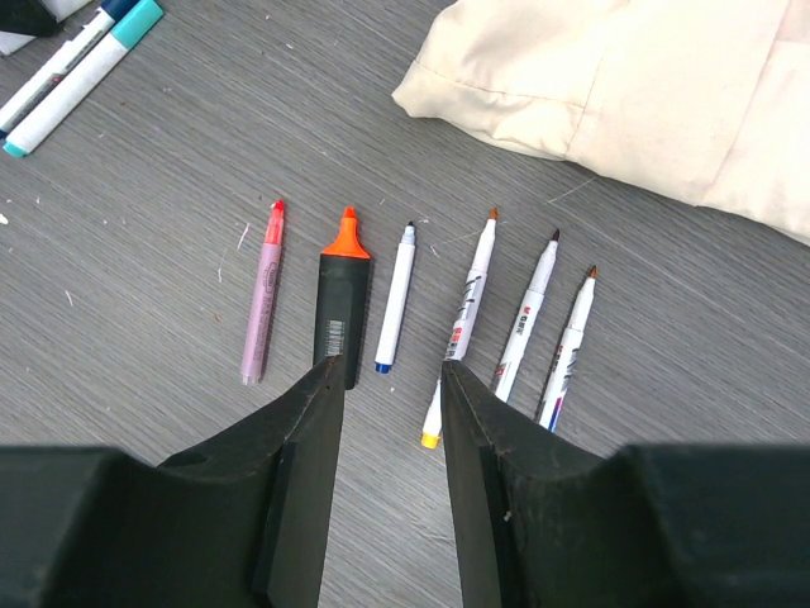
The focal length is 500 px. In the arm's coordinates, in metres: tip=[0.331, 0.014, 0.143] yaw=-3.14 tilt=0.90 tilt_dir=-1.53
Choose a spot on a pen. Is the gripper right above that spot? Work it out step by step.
Pen: pixel (271, 250)
Going straight down, the gripper lands at: (405, 346)
Error right in the image ≈ -0.073 m
Error up in the image ≈ 0.054 m
Image right, in the arm's axes = (cos(yaw), sin(yaw)) = (cos(-3.14), sin(-3.14)) = (-1.000, -0.002)
Image up, in the arm's axes = (-sin(yaw), cos(yaw)) = (0.002, -1.000)
Move = error right × image right + error up × image up = -0.073 × (-1.000, -0.002) + 0.054 × (0.002, -1.000) = (0.073, -0.054) m
New position = tip + move = (0.331, 0.014) + (0.073, -0.054) = (0.404, -0.040) m
Distance to move = √(0.073² + (-0.054)²) = 0.091 m
Lined up (within 0.02 m)? 0.091 ≥ 0.02, so no
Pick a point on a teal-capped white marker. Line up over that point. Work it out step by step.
Teal-capped white marker: pixel (128, 32)
Going straight down, the gripper lands at: (405, 346)
Error right in the image ≈ -0.159 m
Error up in the image ≈ 0.180 m
Image right, in the arm's axes = (cos(yaw), sin(yaw)) = (cos(-3.14), sin(-3.14)) = (-1.000, -0.002)
Image up, in the arm's axes = (-sin(yaw), cos(yaw)) = (0.002, -1.000)
Move = error right × image right + error up × image up = -0.159 × (-1.000, -0.002) + 0.180 × (0.002, -1.000) = (0.159, -0.180) m
New position = tip + move = (0.331, 0.014) + (0.159, -0.180) = (0.490, -0.166) m
Distance to move = √(0.159² + (-0.180)²) = 0.240 m
Lined up to begin with (within 0.02 m)? 0.240 ≥ 0.02, so no
